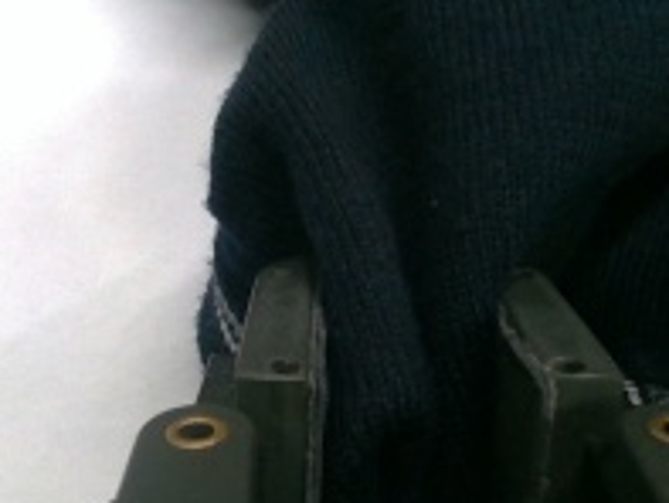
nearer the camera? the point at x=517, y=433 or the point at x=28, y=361 the point at x=517, y=433
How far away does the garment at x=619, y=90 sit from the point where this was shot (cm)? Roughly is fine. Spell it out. nine centimetres
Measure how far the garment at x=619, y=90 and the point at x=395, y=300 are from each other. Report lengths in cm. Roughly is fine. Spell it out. four centimetres
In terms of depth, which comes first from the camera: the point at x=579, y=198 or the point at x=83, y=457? the point at x=579, y=198
